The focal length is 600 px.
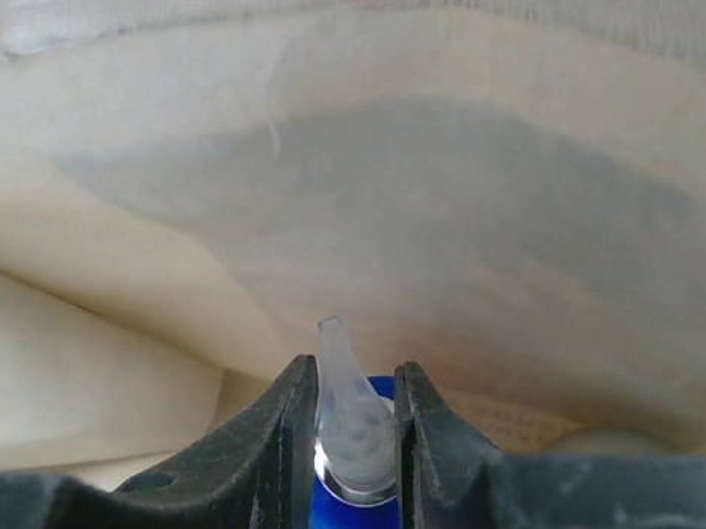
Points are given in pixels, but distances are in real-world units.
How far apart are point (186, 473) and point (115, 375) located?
0.182 meters

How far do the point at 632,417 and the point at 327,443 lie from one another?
0.377 feet

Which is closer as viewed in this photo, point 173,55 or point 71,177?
point 173,55

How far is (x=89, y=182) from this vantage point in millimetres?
154

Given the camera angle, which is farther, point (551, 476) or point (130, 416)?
point (130, 416)

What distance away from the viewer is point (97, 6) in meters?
0.103

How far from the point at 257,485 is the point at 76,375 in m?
0.175

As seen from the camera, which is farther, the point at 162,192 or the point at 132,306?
the point at 132,306

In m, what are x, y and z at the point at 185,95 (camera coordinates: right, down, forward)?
(-0.033, -0.033, 0.119)

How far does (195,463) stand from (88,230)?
4.71 inches

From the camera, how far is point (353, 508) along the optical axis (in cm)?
16.0

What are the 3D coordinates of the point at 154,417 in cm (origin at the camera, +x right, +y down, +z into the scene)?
(-8.9, 6.9, 26.8)

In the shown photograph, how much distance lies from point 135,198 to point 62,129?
2.8 cm

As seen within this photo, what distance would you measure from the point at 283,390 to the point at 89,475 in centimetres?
18.1

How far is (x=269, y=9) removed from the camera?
0.315 ft

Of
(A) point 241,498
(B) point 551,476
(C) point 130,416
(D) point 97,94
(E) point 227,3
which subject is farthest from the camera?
(C) point 130,416

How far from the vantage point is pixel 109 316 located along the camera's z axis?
9.77 inches

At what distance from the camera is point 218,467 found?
0.079 m

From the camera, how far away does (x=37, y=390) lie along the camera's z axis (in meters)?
0.213

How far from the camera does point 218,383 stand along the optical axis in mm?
303

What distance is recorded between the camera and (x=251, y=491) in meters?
0.075

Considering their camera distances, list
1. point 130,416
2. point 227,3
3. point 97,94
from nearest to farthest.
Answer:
point 227,3
point 97,94
point 130,416

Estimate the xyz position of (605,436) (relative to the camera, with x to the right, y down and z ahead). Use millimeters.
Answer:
(85, 57, 192)
